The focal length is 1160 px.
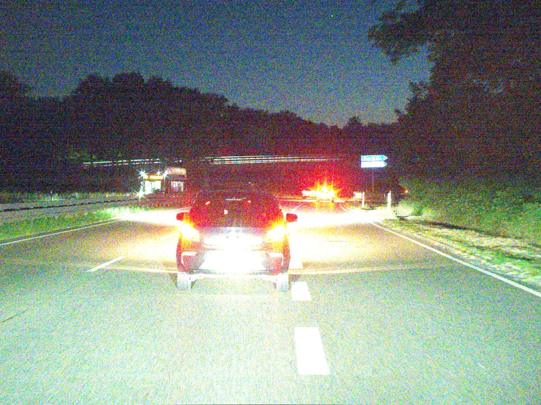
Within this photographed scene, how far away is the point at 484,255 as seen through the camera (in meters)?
24.3

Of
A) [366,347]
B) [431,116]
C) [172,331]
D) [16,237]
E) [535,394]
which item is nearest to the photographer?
[535,394]

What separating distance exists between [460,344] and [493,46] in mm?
23365

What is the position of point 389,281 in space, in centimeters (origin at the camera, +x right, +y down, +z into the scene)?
(193, 127, 1876)

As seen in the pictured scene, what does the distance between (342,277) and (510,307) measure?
503 centimetres

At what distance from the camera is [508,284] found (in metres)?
18.4

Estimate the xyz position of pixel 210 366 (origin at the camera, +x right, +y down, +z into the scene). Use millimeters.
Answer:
(-518, 1419, 10048)

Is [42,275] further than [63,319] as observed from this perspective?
Yes

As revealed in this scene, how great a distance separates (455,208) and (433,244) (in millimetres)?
22707

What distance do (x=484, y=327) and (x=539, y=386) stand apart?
3.74 m

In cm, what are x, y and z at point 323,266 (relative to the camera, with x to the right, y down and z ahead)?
(103, 123, 2251)

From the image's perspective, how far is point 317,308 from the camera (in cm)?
1483

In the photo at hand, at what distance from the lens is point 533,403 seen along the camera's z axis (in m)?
8.38

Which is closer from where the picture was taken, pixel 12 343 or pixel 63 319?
pixel 12 343

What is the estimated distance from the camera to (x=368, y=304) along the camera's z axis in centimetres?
1521

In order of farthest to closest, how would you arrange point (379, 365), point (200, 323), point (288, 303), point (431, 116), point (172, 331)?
1. point (431, 116)
2. point (288, 303)
3. point (200, 323)
4. point (172, 331)
5. point (379, 365)

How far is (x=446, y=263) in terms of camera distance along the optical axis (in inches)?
916

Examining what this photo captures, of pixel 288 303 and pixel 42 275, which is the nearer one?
pixel 288 303

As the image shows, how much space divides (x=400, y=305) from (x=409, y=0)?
3626 cm

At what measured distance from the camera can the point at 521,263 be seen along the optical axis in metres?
20.9

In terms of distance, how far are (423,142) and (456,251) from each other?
115 feet

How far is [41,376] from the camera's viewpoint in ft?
30.3

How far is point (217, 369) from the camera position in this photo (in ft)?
32.3
